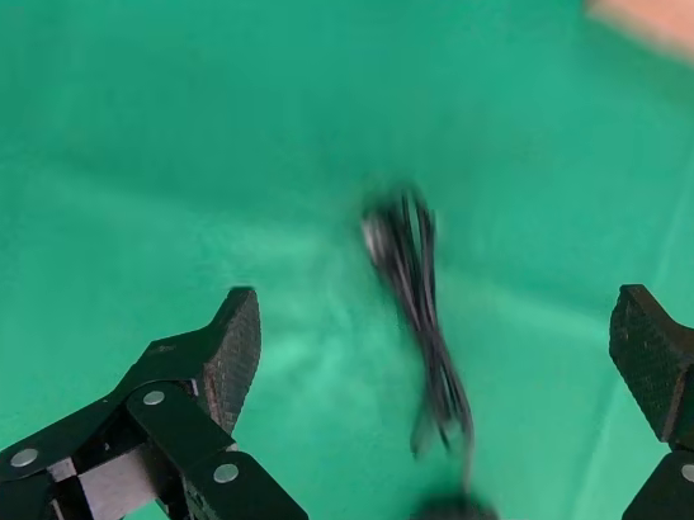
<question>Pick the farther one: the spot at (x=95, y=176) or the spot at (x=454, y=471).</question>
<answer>the spot at (x=454, y=471)</answer>
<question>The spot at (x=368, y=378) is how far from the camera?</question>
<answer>11.4 in</answer>
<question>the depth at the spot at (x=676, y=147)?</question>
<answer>12.2 in</answer>
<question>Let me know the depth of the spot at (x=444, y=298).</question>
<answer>11.5 in</answer>
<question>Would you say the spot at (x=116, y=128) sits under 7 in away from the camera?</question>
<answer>no</answer>
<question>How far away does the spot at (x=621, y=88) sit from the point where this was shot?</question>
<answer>11.8 in</answer>
